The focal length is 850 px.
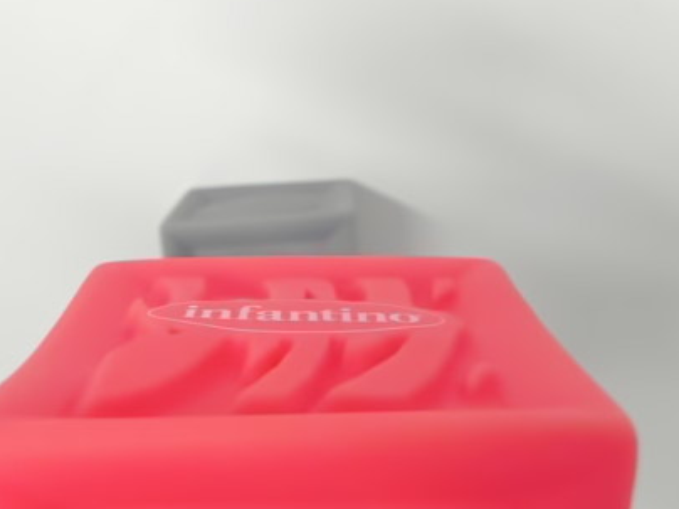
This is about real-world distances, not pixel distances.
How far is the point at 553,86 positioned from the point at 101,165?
5.79 inches

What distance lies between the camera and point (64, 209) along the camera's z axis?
0.281 metres

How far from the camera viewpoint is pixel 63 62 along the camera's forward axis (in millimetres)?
269

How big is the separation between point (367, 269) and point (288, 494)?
4.2cm

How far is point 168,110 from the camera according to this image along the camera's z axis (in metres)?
0.274

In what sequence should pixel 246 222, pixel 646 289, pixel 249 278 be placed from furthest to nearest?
pixel 646 289 > pixel 246 222 > pixel 249 278

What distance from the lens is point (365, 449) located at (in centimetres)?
6.9

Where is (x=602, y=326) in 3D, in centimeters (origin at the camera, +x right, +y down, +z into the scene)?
(9.0, 2.5, 29.3)

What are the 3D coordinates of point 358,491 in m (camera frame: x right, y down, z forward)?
(0.002, 0.020, 0.069)

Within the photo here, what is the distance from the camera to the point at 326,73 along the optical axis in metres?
0.271

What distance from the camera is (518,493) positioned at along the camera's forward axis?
2.80 inches

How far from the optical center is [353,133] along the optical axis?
0.276 meters

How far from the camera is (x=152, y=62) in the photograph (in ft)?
0.886

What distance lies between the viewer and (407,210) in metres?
0.283

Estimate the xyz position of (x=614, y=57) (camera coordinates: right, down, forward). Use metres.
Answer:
(0.086, -0.061, 0.272)

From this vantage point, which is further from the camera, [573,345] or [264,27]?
[573,345]

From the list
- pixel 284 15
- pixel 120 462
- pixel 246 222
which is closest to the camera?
pixel 120 462

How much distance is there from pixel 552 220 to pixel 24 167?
6.85 inches

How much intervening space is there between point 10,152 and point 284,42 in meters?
0.095

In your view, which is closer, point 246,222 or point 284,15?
point 246,222

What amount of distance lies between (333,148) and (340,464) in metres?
0.215

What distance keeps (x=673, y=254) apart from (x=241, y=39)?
6.22 inches

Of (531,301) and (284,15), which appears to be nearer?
(284,15)
